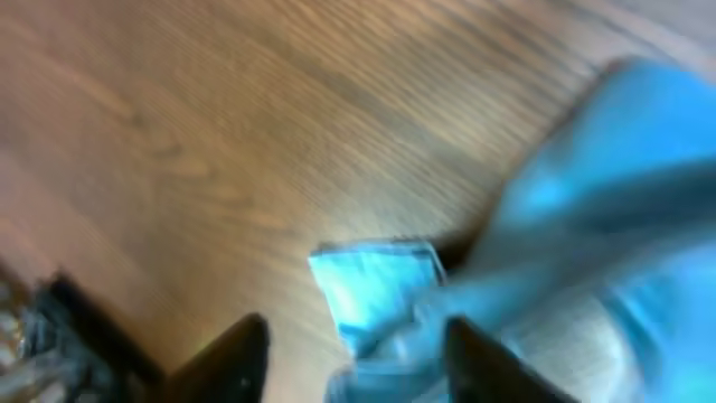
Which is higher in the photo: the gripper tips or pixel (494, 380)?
The gripper tips.
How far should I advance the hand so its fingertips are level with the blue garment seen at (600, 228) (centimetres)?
5.1 centimetres.
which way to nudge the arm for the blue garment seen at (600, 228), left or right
Right.
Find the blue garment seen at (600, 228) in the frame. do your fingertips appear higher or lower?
Lower.
